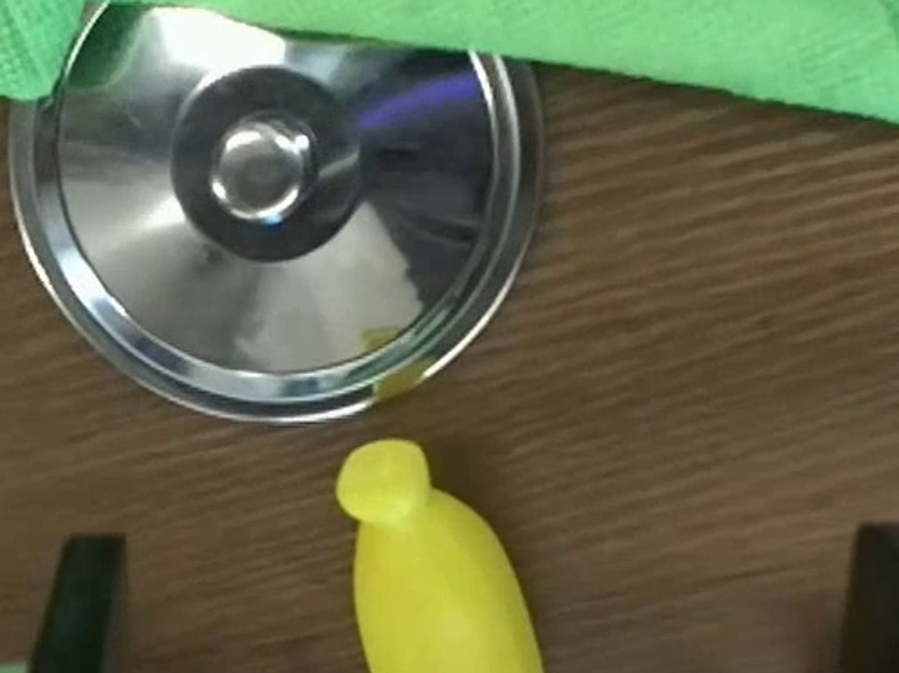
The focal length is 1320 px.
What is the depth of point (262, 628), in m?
0.271
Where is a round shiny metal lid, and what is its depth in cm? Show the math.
Location: (271, 233)
Edge pixels: (12, 181), (519, 262)
Span in the image = √((519 − 12)² + (262 − 181)²) = 513 px
Real span ≈ 9.5 cm
Distance from the camera = focal length × real span ÷ span in the image = 1320 × 9.5 ÷ 513 = 24.4 cm
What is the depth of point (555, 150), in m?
0.231
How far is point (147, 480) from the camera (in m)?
0.266
